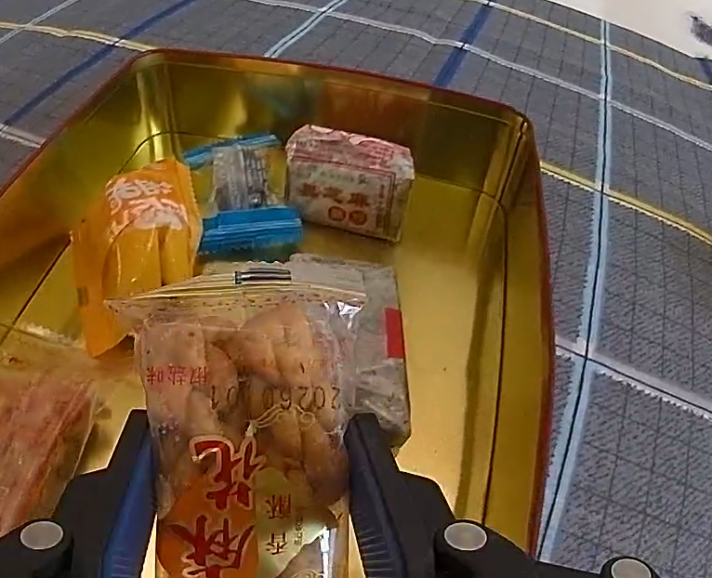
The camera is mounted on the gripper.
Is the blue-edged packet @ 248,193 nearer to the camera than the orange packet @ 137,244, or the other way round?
The orange packet

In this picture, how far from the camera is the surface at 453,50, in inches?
14.3in

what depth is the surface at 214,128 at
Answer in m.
0.261m

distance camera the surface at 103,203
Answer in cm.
18.8cm

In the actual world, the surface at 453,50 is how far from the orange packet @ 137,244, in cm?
27.5cm

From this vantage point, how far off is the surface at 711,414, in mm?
199mm

